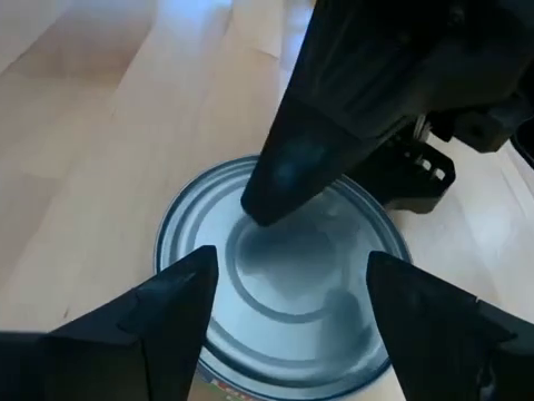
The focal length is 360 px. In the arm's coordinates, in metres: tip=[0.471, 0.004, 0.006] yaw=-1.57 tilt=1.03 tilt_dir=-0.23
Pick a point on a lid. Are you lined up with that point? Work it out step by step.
Lid: at (285, 280)
Where the gripper would land if lowered vertically: (278, 277)
Offset right in the picture ≈ 0.003 m
Offset up in the picture ≈ -0.001 m
Picture right, in the arm's axes = (cos(yaw), sin(yaw)) = (cos(-1.57), sin(-1.57)) = (0.001, -1.000)
Picture up, in the arm's axes = (-sin(yaw), cos(yaw)) = (1.000, 0.001)
Move = offset right * picture right + offset up * picture up = 0.003 * (0.001, -1.000) + (-0.001) * (1.000, 0.001) = (-0.001, -0.003) m
Goal = tip + move = (0.471, 0.004) + (-0.001, -0.003) = (0.470, 0.001) m
Distance to move = sqrt((-0.001)^2 + (-0.003)^2) = 0.003 m
Lined up (within 0.02 m)? 0.003 < 0.02, so yes
